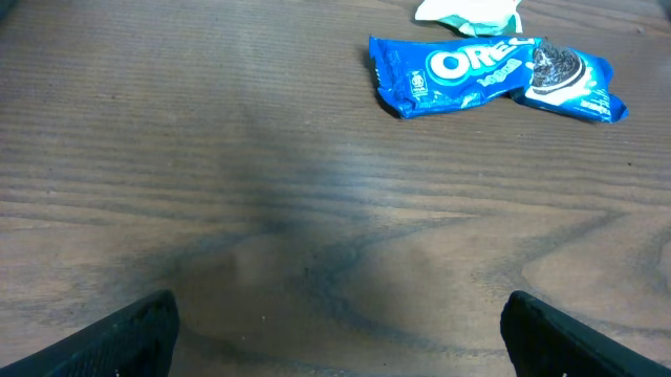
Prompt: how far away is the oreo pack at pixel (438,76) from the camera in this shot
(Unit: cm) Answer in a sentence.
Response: The photo places the oreo pack at pixel (438,76) at a depth of 21.6 cm.

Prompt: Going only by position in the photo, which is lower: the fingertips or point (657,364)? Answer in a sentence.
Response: In the photo, point (657,364) appears lower than the fingertips.

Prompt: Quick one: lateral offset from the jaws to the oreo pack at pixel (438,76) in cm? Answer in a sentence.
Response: Relative to the jaws, the side-to-side position of the oreo pack at pixel (438,76) is 6.5 cm right.

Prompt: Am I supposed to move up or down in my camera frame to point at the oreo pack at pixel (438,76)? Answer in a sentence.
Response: Seen from the hand camera, aiming at the oreo pack at pixel (438,76) calls for a shift up.

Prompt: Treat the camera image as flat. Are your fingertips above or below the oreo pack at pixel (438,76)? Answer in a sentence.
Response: In the camera image, the fingertips are below the oreo pack at pixel (438,76).

